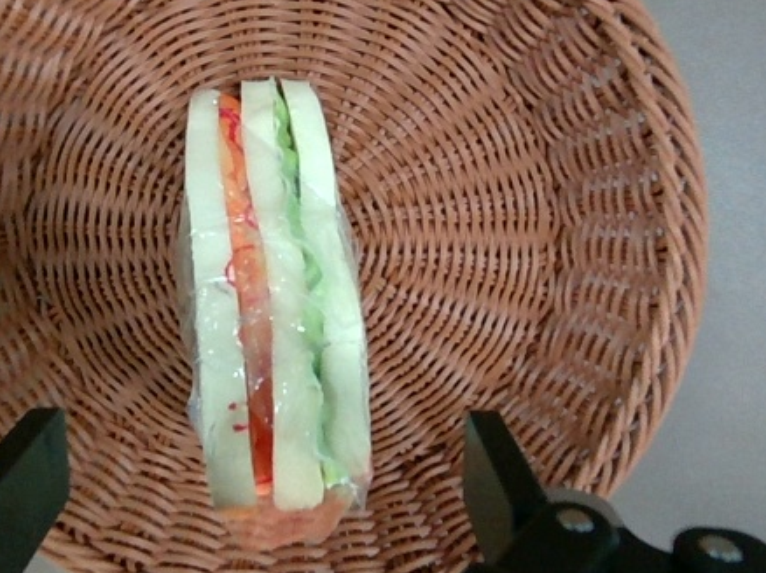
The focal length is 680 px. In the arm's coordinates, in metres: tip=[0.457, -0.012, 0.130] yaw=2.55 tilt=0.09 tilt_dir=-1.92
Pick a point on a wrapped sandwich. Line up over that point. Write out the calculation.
Wrapped sandwich: pixel (271, 322)
Spot straight below the gripper: (277, 395)
Gap right in the picture ≈ -0.003 m
Gap up in the picture ≈ 0.016 m
Picture right, in the arm's axes = (cos(yaw), sin(yaw)) = (cos(2.55), sin(2.55)) = (-0.830, 0.558)
Picture up, in the arm's axes = (-sin(yaw), cos(yaw)) = (-0.558, -0.830)
Move = gap right × picture right + gap up × picture up = -0.003 × (-0.830, 0.558) + 0.016 × (-0.558, -0.830) = (-0.006, -0.015) m
Target = tip + move = (0.457, -0.012) + (-0.006, -0.015) = (0.451, -0.027) m
Length of the move = √((-0.006)² + (-0.015)²) = 0.016 m
Lined up already (within 0.02 m)? 0.016 < 0.02, so yes
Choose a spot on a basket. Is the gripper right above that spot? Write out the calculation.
Basket: pixel (527, 161)
Spot straight below the gripper: (277, 395)
Gap right in the picture ≈ 0.094 m
Gap up in the picture ≈ 0.059 m
Picture right, in the arm's axes = (cos(yaw), sin(yaw)) = (cos(2.55), sin(2.55)) = (-0.830, 0.558)
Picture up, in the arm's axes = (-sin(yaw), cos(yaw)) = (-0.558, -0.830)
Move = gap right × picture right + gap up × picture up = 0.094 × (-0.830, 0.558) + 0.059 × (-0.558, -0.830) = (-0.111, 0.003) m
Target = tip + move = (0.457, -0.012) + (-0.111, 0.003) = (0.346, -0.009) m
Length of the move = √((-0.111)² + 0.003²) = 0.111 m
Lined up (within 0.02 m)? 0.111 ≥ 0.02, so no
